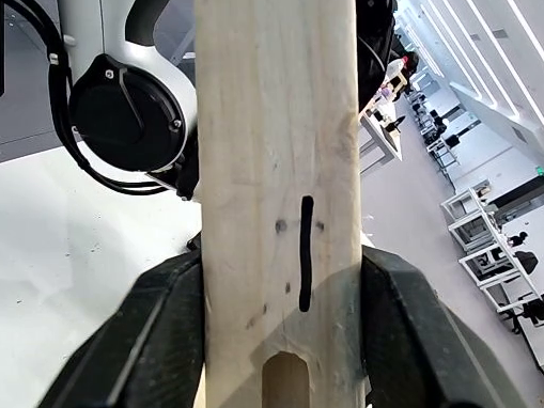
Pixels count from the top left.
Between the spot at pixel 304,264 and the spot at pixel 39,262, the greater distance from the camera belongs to the spot at pixel 39,262.
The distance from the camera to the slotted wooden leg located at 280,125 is 8 centimetres.
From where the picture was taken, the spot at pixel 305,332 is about 7 centimetres away.
